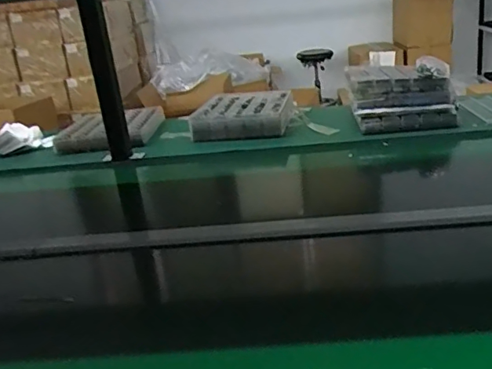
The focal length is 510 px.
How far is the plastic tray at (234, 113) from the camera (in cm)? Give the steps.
Opposite edges: (188, 119), (293, 113)
True span ≈ 30.4 cm
Span in pixels = √((293 - 188)² + (119 - 113)²) = 105 px
Distance from the camera = focal length × true span / span in pixels = 510 × 30.4 / 105 = 147.7 cm
